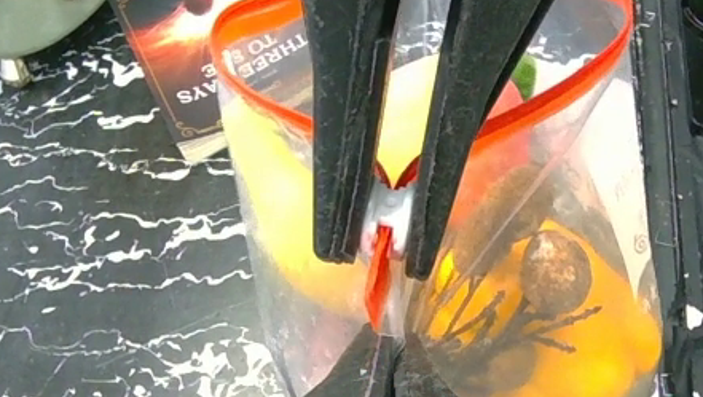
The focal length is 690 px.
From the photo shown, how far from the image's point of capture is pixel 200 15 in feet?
2.005

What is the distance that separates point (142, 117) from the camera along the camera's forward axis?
0.581 metres

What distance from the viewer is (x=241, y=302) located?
45.9 cm

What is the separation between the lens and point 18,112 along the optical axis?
629 mm

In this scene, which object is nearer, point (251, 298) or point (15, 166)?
point (251, 298)

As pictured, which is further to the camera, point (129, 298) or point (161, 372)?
point (129, 298)

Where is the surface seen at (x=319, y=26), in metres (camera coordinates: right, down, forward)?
(-0.005, -0.026, 0.110)

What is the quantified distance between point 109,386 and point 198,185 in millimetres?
157

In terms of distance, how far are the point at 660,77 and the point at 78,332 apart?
1.435ft

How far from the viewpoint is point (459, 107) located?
0.114 meters

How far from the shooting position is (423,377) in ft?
0.367

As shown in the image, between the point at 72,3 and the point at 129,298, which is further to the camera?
the point at 72,3

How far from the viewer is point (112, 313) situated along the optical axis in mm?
485

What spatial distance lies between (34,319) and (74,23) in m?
0.271

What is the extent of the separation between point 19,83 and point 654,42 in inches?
20.86

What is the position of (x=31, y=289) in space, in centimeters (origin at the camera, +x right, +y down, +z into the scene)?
(-23.4, 6.8, 51.8)

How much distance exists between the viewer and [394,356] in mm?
126

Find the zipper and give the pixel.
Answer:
(380,281)
